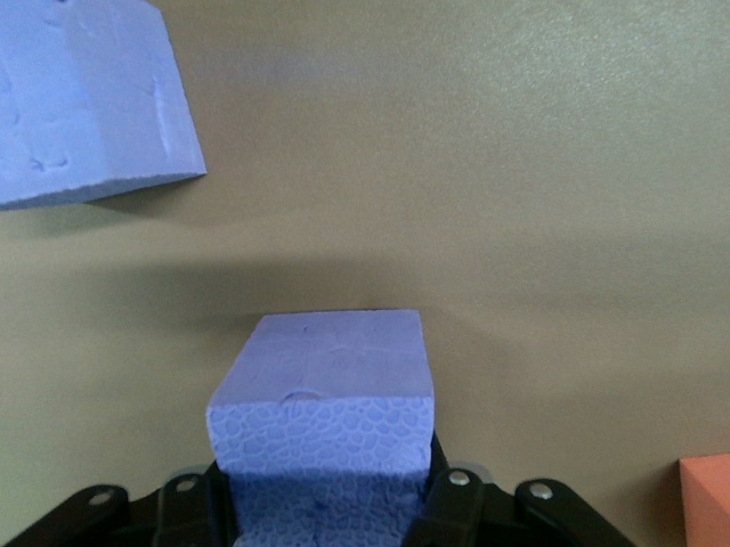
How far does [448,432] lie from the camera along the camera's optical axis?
19.2 cm

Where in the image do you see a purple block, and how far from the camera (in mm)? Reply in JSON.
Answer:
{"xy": [325, 416], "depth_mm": 110}

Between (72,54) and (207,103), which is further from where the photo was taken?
(207,103)

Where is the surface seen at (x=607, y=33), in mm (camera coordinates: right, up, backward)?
(83, 84, -152)

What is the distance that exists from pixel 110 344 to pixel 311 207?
0.112m

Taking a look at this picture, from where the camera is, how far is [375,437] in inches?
4.35

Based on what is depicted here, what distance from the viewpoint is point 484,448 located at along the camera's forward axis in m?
0.192

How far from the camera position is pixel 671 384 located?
0.583 feet

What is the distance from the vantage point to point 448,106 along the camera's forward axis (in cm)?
16.2

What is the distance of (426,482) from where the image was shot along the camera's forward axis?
0.115m

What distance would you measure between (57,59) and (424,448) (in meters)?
0.137

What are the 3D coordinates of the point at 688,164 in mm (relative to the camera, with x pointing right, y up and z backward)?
(117, 40, -159)

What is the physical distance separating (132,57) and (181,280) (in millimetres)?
87

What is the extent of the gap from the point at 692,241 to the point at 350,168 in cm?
13.2

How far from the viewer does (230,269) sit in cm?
18.4

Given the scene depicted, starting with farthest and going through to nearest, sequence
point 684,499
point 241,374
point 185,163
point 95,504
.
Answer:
point 684,499 > point 185,163 > point 241,374 > point 95,504

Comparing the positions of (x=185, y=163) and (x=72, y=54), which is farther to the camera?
(x=185, y=163)

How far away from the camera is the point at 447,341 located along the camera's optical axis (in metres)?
0.183
